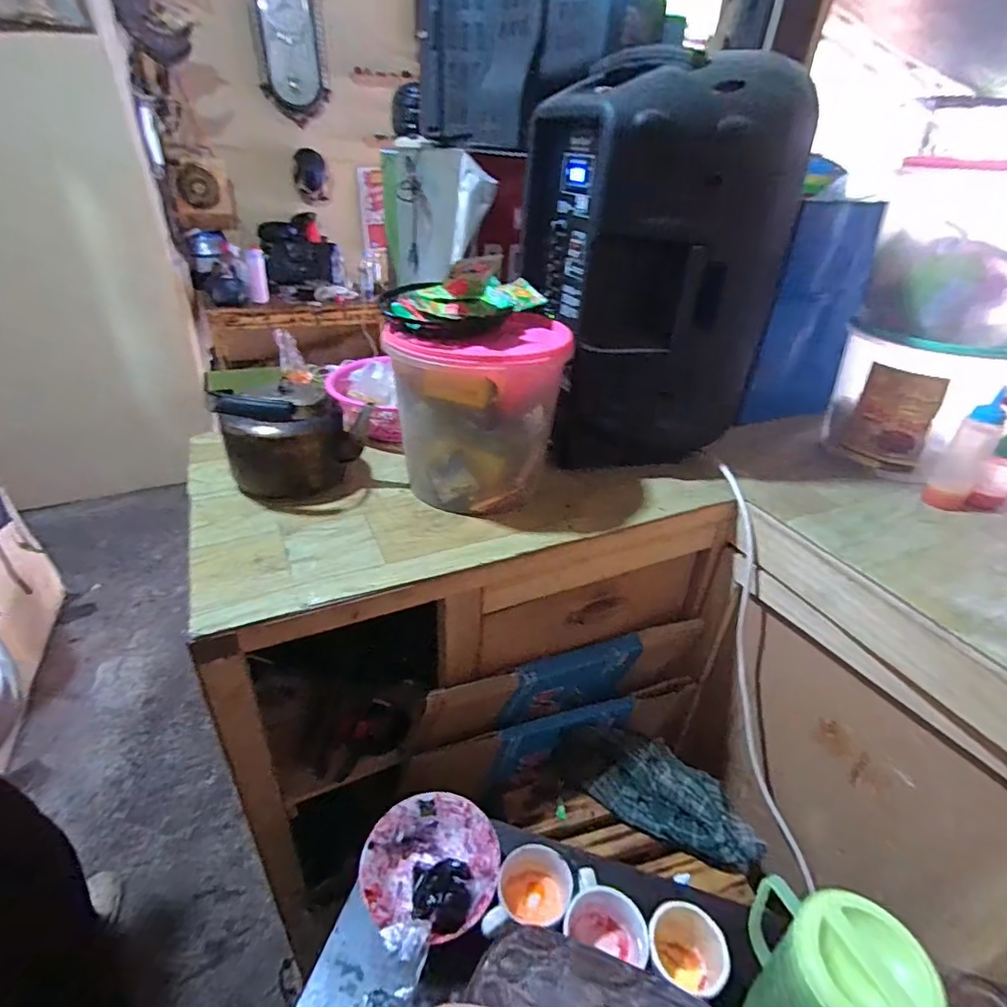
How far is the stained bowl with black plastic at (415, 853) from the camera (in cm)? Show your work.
Opposite edges: (430, 791), (430, 945)
Physical span ≈ 17.9 cm
Span in the image = 945 - 791 = 154 px
Focal length ≈ 540 px
Depth = focal length · physical span / span in the image = 540 · 17.9 / 154 = 62.8 cm
